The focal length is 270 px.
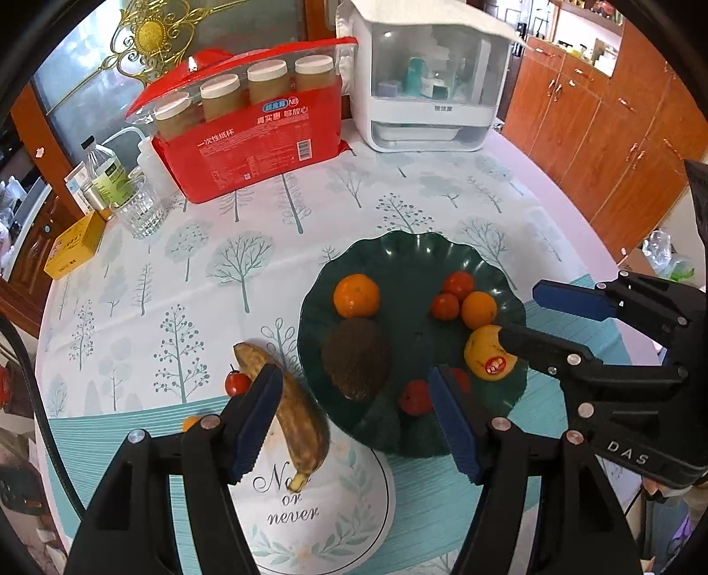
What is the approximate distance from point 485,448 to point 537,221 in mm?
430

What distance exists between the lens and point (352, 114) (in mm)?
435

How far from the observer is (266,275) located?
1.041ft

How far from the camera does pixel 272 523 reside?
189 mm

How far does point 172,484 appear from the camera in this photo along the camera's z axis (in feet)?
0.649

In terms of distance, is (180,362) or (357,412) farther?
(180,362)

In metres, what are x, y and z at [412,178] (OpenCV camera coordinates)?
(0.097, -0.195, 0.398)

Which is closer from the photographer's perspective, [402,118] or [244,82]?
[244,82]

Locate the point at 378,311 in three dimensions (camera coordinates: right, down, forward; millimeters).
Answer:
(27, 12, 284)

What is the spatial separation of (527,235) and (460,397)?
0.366 metres

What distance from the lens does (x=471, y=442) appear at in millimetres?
69

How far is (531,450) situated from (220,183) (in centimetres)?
46.8

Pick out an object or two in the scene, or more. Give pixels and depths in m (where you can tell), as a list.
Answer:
- cherry tomato (237, 383): 0.236 m
- white appliance (425, 89): 0.323 m
- yellow box (73, 243)
- brown avocado (355, 358): 0.216 m
- glass (141, 207)
- spotted banana (294, 415): 0.213 m

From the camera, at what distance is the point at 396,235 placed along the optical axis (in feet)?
1.007

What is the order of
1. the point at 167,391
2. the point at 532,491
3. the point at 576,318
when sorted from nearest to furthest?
the point at 532,491 < the point at 167,391 < the point at 576,318

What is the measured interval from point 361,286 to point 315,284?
0.051 metres

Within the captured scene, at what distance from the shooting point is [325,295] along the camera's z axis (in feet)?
0.911

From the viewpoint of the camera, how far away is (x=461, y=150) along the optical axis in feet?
1.439
